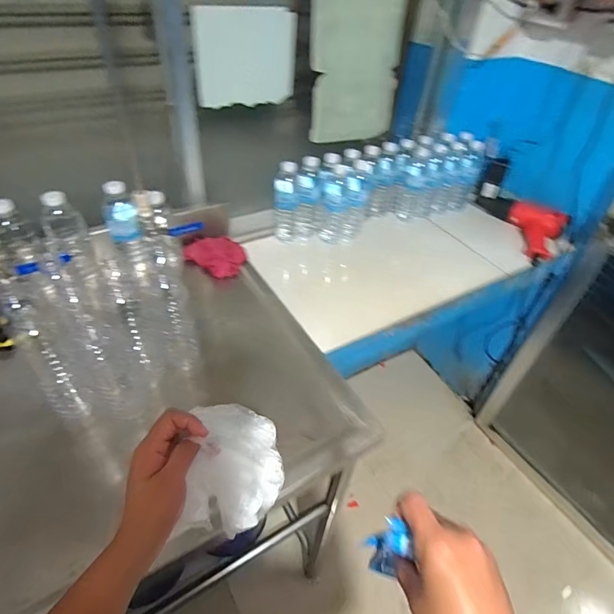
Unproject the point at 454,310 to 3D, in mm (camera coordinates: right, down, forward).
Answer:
(363, 8, 976)

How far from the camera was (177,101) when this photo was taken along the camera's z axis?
753 mm

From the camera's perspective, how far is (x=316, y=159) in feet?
3.095

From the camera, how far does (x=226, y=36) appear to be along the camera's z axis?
28.78 inches

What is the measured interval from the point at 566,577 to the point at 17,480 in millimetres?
1520

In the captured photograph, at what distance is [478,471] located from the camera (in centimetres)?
146.0

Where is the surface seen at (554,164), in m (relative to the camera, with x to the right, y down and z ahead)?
(0.677, -0.390, 1.083)

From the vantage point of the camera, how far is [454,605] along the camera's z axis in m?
0.282

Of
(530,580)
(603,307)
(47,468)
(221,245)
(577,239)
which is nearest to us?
(47,468)

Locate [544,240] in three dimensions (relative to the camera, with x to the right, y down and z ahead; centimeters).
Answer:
(63.3, -17.7, 105.8)

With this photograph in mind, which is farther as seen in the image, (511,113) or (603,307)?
(603,307)

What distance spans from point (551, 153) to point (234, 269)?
919 mm

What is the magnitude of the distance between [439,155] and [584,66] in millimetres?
359

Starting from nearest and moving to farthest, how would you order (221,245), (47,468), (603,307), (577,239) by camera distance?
(47,468) < (221,245) < (577,239) < (603,307)

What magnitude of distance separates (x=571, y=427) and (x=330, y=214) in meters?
1.520

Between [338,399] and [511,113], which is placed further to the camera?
[511,113]

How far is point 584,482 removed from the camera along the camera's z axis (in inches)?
62.18

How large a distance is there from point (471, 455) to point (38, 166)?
163.1 centimetres

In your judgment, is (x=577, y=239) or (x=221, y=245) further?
(x=577, y=239)

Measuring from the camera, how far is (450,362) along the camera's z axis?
5.639 ft

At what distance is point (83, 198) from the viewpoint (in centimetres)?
102.5

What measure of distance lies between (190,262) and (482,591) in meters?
0.776

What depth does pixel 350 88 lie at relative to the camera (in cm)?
92.6
